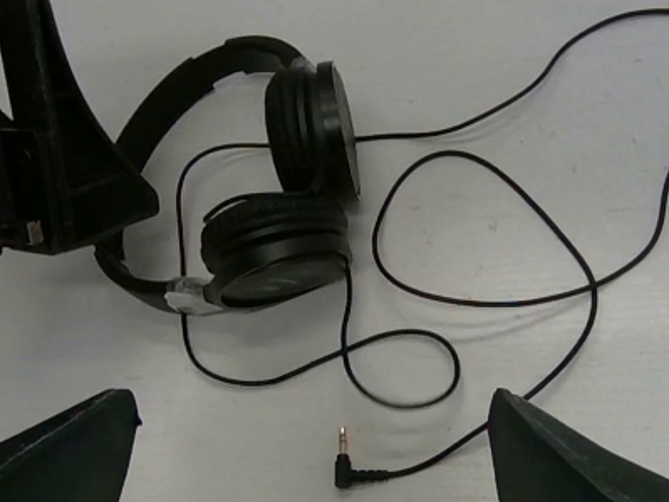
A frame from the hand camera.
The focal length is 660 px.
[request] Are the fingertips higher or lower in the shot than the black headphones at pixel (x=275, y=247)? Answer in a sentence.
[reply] In the shot, the fingertips appear lower than the black headphones at pixel (x=275, y=247).
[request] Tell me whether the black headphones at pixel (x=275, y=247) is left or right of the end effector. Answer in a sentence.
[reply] From the hand's current position, the black headphones at pixel (x=275, y=247) is to the left.
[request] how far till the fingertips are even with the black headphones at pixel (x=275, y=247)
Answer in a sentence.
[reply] The remaining forward travel before the fingers are even with the black headphones at pixel (x=275, y=247) is 12.6 centimeters.
